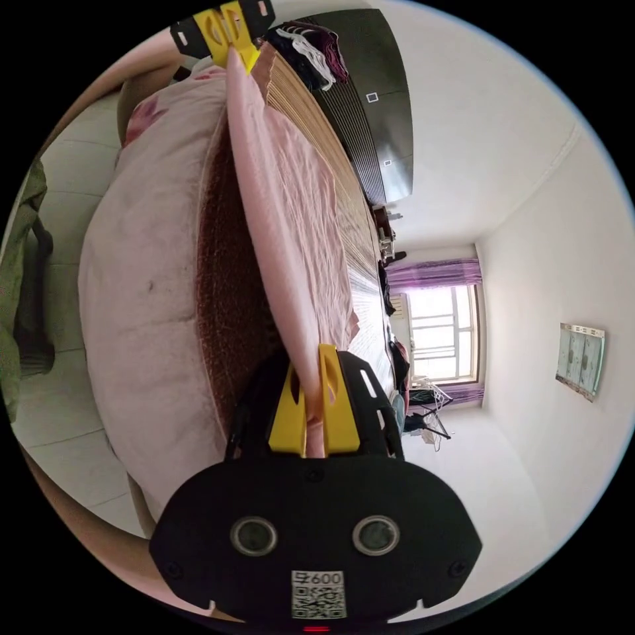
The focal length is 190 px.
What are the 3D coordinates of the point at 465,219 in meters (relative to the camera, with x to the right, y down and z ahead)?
(3.257, -2.242, 2.806)

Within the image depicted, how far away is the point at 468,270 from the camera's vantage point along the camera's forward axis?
13.641 feet

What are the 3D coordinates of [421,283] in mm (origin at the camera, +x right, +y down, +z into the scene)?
(3098, -1197, 4799)

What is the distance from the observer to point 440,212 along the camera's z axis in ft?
8.850

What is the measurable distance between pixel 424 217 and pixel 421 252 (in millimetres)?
1976

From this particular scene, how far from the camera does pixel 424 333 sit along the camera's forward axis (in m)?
5.221

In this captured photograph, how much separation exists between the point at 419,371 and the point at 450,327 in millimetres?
1724

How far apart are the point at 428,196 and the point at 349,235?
296.2cm

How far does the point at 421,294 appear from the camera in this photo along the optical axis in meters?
5.040

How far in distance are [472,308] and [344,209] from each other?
6.105m

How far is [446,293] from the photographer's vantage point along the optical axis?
4740 mm

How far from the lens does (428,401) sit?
3432 mm

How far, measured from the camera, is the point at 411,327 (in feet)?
17.402

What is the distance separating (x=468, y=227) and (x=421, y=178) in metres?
2.513

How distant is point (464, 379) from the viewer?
15.928 ft

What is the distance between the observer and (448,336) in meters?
4.940

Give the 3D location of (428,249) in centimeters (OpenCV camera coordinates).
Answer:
(337.7, -222.0, 460.1)

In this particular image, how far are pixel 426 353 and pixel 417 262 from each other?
284.2 centimetres
